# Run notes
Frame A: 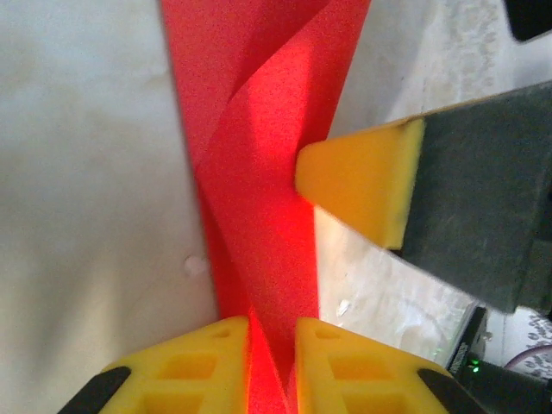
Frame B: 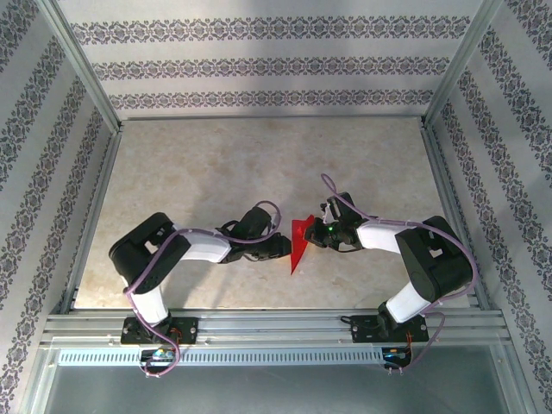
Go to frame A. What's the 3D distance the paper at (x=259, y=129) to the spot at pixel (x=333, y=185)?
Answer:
Around 2.6 cm.
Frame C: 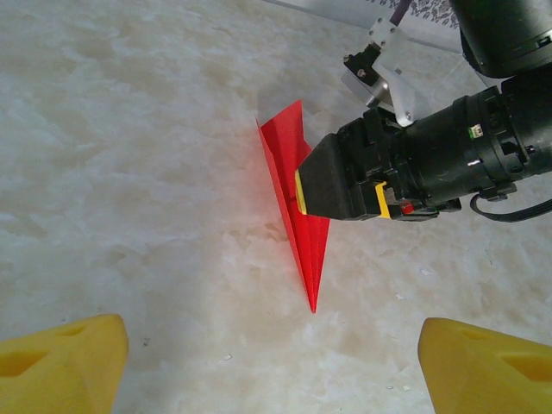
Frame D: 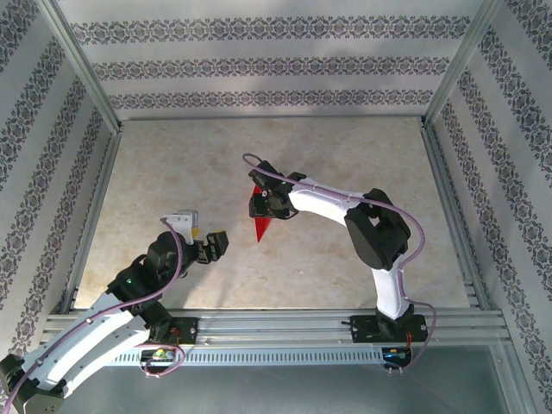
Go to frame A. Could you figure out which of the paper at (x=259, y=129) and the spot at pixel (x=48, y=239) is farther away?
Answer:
My answer is the paper at (x=259, y=129).
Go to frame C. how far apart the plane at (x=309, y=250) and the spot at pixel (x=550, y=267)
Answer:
approx 37.3 cm
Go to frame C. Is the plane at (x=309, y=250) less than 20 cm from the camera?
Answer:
no
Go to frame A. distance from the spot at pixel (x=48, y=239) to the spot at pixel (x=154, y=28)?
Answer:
My estimate is 4.7 cm.
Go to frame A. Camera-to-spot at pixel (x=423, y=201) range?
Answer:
It's about 8.3 cm away.
